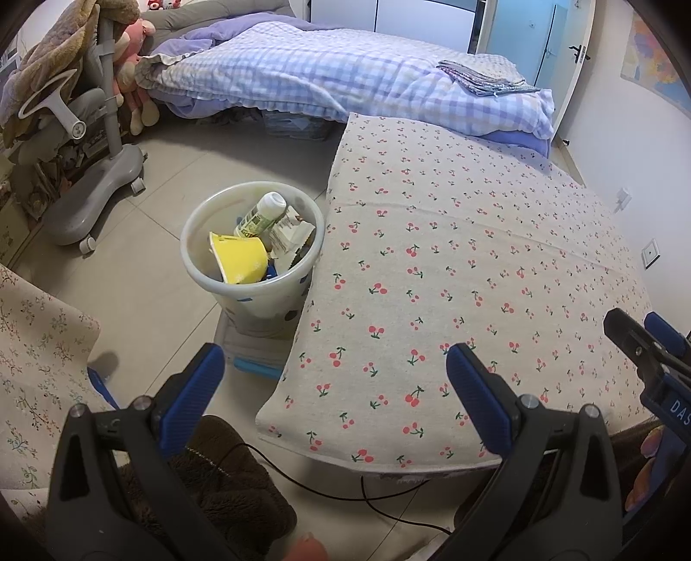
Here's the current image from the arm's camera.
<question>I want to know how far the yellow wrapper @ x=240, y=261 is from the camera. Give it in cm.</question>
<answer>31.0</answer>
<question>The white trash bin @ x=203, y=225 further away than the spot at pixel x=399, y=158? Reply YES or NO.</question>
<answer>NO</answer>
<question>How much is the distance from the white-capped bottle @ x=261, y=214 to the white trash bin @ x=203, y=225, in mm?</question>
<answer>87</answer>
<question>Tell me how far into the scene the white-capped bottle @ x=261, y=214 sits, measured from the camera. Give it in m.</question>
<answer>0.362</answer>
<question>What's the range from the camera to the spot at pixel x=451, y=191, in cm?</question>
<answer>35.9</answer>
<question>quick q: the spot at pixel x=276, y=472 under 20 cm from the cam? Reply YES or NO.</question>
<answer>NO</answer>
